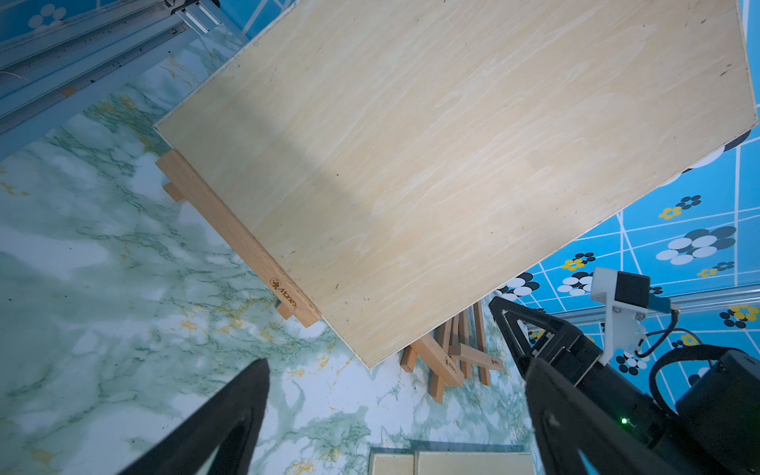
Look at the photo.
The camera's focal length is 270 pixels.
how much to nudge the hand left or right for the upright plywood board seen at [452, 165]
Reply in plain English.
Measured sideways from the fingers, the position of the upright plywood board is 5.3 centimeters to the right.
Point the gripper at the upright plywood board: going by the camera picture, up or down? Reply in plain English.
Pointing the TCP at the upright plywood board means moving it in the image up.
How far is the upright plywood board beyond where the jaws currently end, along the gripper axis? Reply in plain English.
To be level with the upright plywood board, the gripper must still advance 17.1 centimeters.
